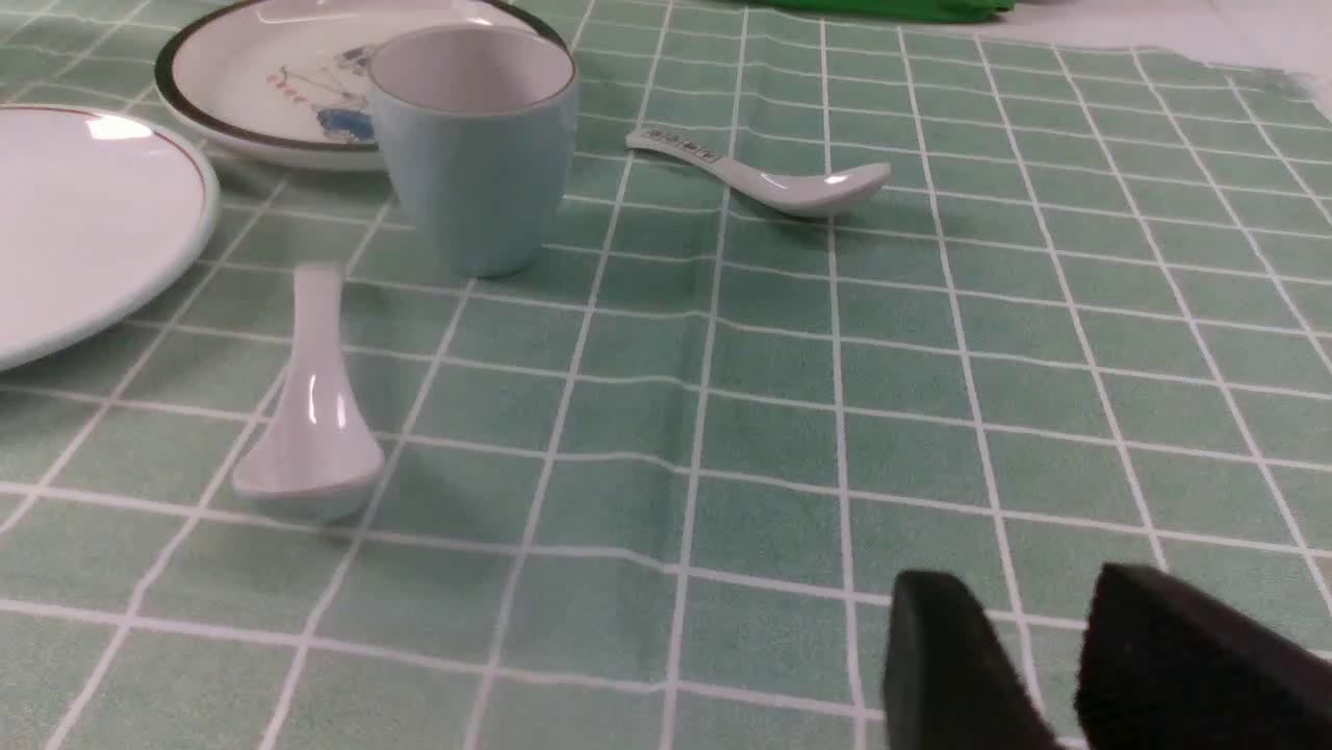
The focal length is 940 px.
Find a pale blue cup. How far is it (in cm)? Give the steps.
Position in the image: (474, 84)
Opposite edges: (380, 150), (572, 150)
Apparent size = 572 - 380 = 192 px
Actual size: about 6.8 cm
Depth = focal length * actual size / apparent size = 940 * 6.8 / 192 = 33.3 cm
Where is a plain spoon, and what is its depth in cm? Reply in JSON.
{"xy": [797, 194], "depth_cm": 42.0}
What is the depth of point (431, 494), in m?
0.295
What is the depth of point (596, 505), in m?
0.297
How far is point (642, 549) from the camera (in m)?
0.286
